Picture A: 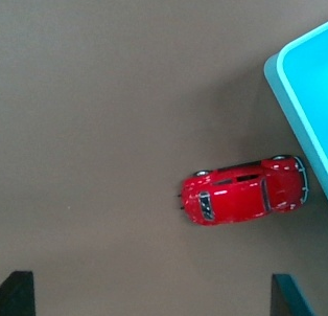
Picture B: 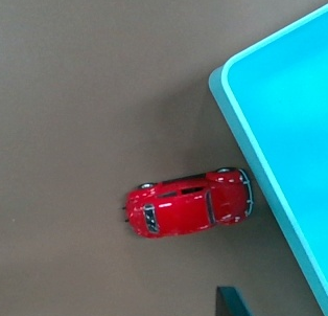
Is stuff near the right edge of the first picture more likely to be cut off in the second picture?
No.
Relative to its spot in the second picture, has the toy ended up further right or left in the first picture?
Right.
